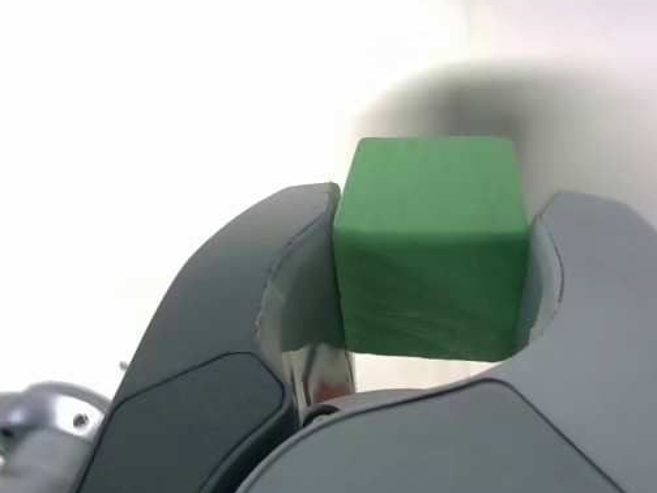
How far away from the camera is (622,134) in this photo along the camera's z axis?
0.215 m

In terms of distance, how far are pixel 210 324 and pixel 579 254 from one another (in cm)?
5.9

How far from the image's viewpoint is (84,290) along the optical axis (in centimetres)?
33.2

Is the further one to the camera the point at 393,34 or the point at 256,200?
the point at 256,200

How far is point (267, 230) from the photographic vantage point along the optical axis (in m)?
0.099

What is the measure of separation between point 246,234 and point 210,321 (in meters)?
0.022

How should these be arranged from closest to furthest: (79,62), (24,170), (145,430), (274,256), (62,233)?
(145,430)
(274,256)
(79,62)
(24,170)
(62,233)

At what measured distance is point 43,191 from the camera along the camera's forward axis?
29.1 cm

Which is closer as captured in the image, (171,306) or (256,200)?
(171,306)

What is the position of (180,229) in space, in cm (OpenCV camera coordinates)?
(-8.3, -1.0, 28.8)

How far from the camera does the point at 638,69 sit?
200mm

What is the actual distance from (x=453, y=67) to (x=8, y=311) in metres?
0.334

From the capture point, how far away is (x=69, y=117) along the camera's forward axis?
0.260 m

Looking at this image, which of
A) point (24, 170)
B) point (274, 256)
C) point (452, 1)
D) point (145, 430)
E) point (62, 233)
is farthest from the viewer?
point (62, 233)

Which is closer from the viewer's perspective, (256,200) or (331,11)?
(331,11)

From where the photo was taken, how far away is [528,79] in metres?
0.210

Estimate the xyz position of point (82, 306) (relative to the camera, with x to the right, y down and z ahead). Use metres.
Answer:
(-0.162, 0.040, 0.340)

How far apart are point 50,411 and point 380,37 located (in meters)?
0.355

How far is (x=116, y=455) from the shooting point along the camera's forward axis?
6.4 centimetres

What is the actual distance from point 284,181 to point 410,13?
0.325 ft

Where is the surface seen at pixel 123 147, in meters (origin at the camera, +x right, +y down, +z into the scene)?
(-0.106, -0.051, 0.265)

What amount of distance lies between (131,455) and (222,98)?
0.201 m

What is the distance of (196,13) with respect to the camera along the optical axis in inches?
8.64
